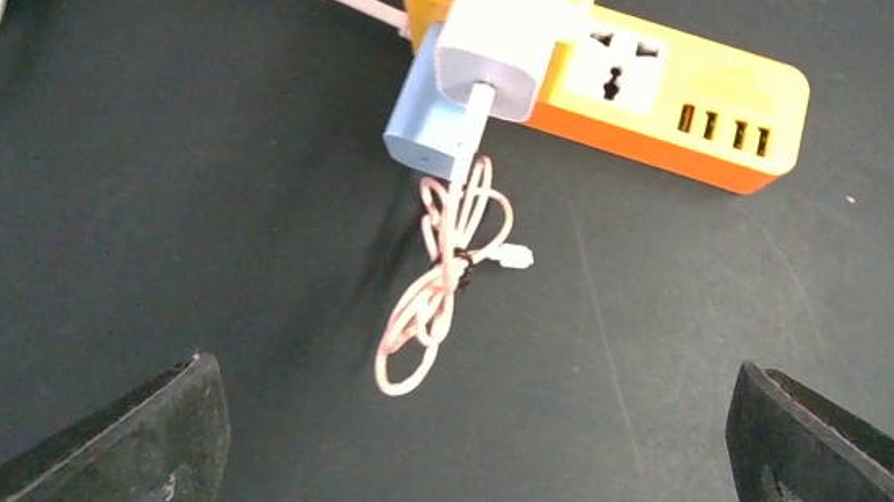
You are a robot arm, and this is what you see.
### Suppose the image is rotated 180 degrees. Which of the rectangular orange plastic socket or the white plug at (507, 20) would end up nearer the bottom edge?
the white plug

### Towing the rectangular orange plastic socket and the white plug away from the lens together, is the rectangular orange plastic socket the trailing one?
no

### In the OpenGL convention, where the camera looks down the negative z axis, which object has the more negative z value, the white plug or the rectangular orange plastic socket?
the rectangular orange plastic socket

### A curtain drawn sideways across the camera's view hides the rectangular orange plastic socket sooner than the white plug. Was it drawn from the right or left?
right

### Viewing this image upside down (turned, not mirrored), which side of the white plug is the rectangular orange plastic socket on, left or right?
left

